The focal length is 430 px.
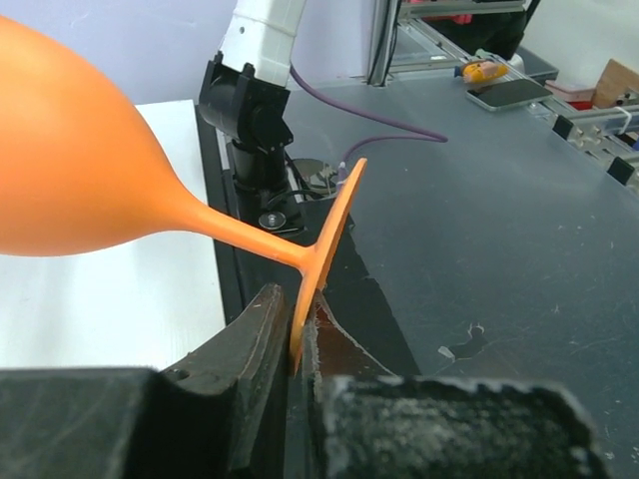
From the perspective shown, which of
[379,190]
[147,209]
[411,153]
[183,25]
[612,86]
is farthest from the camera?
[612,86]

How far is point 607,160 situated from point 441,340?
0.421 meters

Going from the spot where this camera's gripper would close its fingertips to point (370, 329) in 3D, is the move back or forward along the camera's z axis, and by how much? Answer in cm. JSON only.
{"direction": "forward", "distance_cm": 24.4}

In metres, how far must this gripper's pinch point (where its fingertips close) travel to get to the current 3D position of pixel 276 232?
0.327

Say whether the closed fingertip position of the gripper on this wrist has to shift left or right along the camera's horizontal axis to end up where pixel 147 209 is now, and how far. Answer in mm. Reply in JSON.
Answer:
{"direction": "left", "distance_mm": 49}

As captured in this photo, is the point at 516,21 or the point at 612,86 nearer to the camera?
the point at 516,21

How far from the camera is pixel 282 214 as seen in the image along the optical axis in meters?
0.498

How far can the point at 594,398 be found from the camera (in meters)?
0.355

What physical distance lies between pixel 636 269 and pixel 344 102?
47.4 centimetres

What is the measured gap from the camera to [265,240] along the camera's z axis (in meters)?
0.149

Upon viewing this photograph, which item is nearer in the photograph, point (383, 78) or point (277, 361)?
point (277, 361)

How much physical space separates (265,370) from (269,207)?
1.366 ft

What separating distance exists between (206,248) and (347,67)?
48.5cm

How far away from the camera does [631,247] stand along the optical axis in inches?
19.23

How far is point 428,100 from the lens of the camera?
742 millimetres

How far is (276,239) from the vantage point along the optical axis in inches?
5.88

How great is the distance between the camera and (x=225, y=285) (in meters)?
0.431

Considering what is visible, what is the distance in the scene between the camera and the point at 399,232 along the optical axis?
49.4 centimetres

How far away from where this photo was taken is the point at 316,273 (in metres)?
0.136

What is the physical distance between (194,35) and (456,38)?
91.2 cm

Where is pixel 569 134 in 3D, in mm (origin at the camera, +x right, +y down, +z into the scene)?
(375, -158, 655)

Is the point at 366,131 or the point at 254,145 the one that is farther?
the point at 366,131

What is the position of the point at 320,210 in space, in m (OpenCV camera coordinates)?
(0.001, -0.035, 0.515)

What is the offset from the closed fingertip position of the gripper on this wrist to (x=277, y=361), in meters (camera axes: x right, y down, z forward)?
(-0.002, 0.011, -0.047)

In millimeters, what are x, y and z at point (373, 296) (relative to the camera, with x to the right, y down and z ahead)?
(53, 56, 423)

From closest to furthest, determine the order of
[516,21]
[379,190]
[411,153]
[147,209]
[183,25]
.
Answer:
[147,209] → [379,190] → [411,153] → [183,25] → [516,21]

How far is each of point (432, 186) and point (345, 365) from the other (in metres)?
0.509
